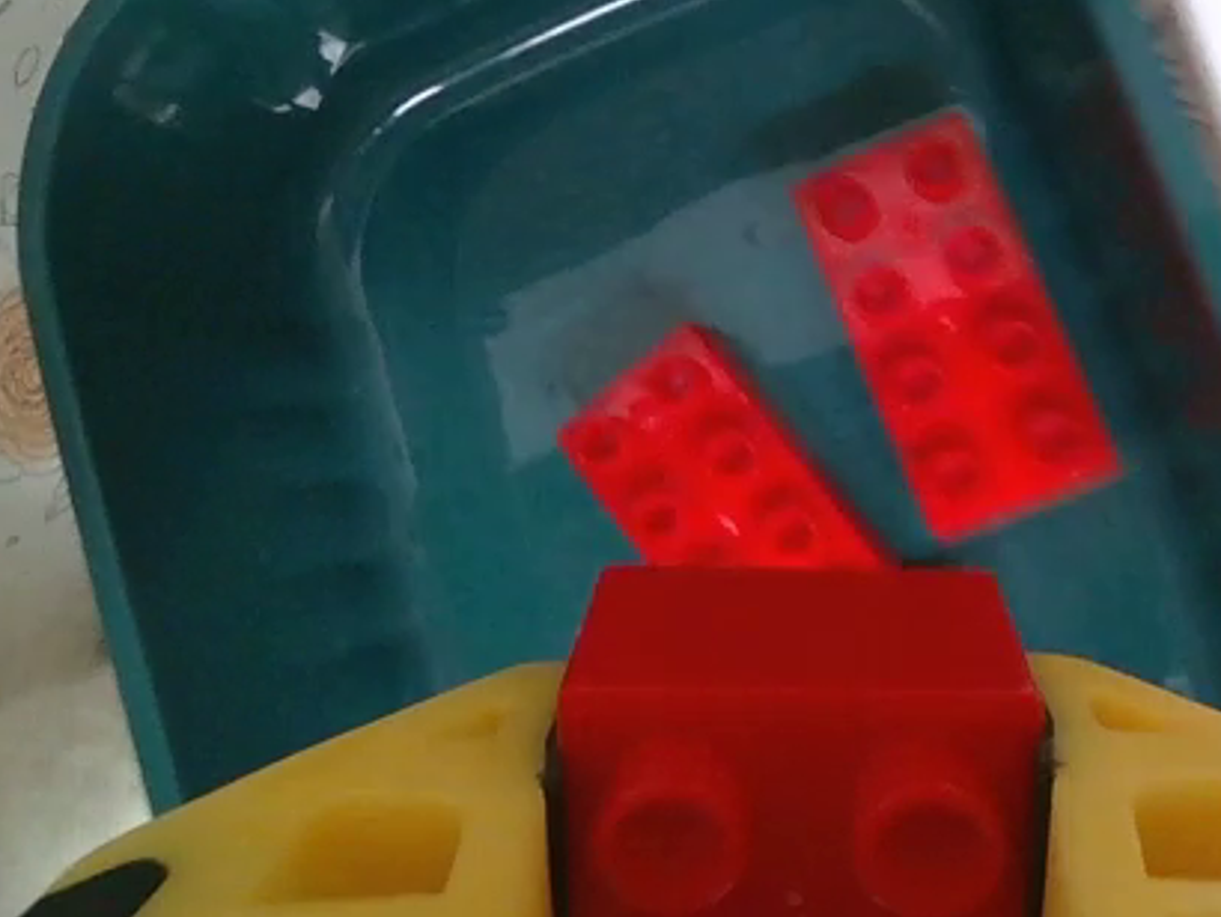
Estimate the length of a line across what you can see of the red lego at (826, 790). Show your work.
Actual size: about 3.0 cm
Opposite edges: (555, 790), (1046, 790)
Size in pixels = 1046 - 555 = 491 px
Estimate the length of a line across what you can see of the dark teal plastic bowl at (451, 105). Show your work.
Actual size: about 16.3 cm
Opposite edges: (74, 485), (1215, 200)
Size in pixels = sqrt((1215 - 74)^2 + (485 - 200)^2) = 1176 px
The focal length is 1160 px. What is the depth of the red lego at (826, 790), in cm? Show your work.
Distance from the camera = focal length * actual size / size in pixels = 1160 * 3.0 / 491 = 7.1 cm
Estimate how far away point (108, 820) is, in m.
0.181
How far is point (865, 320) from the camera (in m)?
0.191
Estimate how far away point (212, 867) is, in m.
0.062
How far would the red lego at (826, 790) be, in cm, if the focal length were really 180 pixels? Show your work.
Distance from the camera = focal length * actual size / size in pixels = 180 * 3.0 / 491 = 1.1 cm
